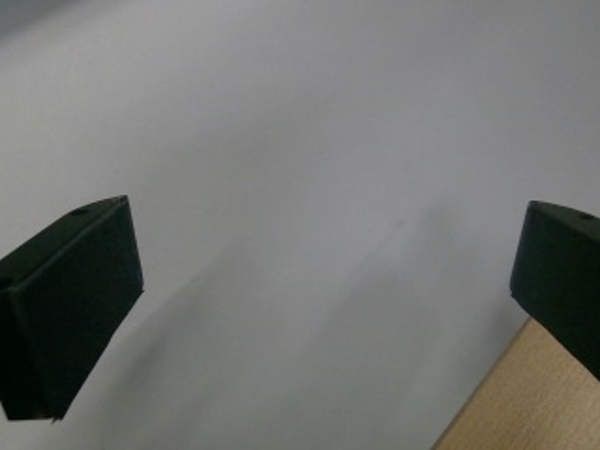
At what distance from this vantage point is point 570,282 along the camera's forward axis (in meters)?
0.077

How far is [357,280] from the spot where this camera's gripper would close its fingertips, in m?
0.020

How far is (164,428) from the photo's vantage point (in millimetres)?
104

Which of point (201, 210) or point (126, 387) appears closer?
point (126, 387)

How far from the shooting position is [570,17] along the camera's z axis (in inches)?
6.98

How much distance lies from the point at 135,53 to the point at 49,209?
0.072m

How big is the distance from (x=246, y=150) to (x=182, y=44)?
2.35 inches

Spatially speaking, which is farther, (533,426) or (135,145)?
(135,145)

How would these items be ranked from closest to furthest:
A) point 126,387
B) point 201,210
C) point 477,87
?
point 126,387, point 201,210, point 477,87

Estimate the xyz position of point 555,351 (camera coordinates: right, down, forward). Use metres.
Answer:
(0.082, 0.040, 0.129)

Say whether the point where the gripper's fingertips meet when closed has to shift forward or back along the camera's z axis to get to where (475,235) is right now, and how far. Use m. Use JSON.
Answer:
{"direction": "forward", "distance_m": 0.019}

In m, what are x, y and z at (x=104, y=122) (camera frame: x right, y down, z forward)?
(-0.071, -0.037, 0.147)

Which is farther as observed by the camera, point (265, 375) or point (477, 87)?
point (477, 87)

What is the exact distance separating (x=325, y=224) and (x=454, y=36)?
0.105 metres

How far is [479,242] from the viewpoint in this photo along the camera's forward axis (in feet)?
0.426

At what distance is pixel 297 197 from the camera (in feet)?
0.443

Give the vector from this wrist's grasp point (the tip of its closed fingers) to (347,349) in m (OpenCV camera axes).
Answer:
(0.004, 0.033, 0.002)

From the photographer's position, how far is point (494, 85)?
0.159 meters

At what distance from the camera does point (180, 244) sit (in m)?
0.127

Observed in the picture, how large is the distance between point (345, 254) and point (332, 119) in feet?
0.175

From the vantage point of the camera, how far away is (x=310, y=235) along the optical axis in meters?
0.129

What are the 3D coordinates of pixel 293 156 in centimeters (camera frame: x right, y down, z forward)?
(-0.2, -2.4, 14.2)

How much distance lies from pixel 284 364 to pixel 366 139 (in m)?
0.082

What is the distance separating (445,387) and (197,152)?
10.7 cm

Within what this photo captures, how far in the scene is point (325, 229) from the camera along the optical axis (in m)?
0.130

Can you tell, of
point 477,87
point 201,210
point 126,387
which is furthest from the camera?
point 477,87

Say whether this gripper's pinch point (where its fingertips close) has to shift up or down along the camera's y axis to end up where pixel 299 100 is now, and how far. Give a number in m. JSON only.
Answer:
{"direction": "up", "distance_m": 0.049}
